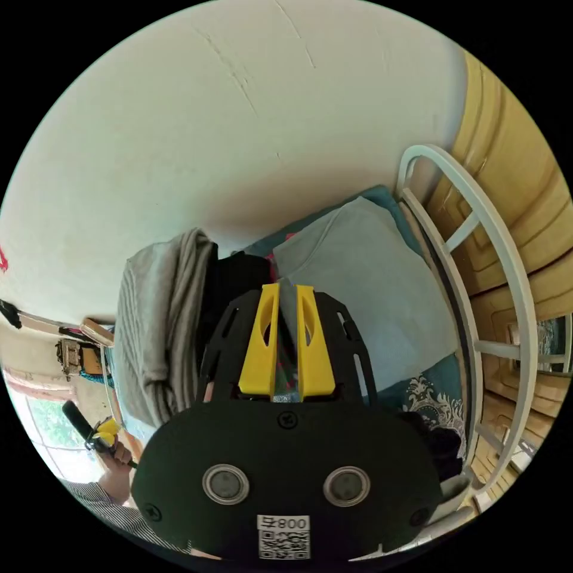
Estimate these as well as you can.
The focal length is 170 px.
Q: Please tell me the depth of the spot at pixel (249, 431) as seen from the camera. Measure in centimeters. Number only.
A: 4.1
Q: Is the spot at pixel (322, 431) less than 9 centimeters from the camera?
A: yes
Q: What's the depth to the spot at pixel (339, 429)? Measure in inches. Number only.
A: 1.6
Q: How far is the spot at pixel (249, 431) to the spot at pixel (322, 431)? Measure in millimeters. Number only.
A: 23
